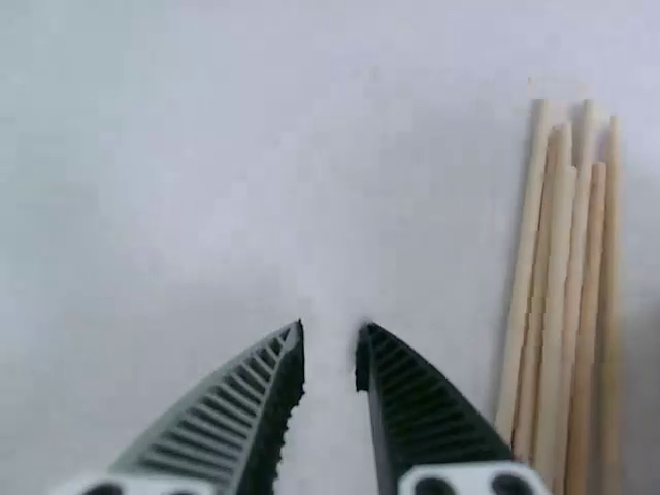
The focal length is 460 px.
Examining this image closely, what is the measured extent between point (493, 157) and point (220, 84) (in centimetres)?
12.3

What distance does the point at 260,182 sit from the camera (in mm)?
195

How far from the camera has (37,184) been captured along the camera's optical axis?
0.657 ft

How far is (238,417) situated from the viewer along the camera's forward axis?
0.304 ft

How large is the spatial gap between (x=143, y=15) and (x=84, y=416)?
17.9 cm

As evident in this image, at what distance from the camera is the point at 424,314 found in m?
0.17

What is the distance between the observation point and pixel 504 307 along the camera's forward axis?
173 mm

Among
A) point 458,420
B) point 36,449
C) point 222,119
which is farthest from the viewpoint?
point 222,119

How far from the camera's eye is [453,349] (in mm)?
170

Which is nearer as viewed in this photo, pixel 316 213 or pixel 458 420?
pixel 458 420

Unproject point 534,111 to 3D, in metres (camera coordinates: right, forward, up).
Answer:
(0.085, 0.195, 0.057)

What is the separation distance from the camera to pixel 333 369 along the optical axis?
0.561 feet

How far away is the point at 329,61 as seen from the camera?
208 mm

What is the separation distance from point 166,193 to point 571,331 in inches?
6.51

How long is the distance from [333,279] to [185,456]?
4.13 inches

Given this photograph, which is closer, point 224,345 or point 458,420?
point 458,420

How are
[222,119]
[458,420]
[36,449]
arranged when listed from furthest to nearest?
[222,119] > [36,449] > [458,420]

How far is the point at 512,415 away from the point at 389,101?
132 mm

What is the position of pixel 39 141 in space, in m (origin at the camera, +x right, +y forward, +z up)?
(-0.129, 0.206, 0.047)

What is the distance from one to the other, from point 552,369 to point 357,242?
0.271 ft

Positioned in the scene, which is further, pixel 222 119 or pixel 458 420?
pixel 222 119

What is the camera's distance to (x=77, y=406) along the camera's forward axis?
172 millimetres

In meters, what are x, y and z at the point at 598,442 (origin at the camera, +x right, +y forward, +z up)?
(0.089, 0.155, -0.065)
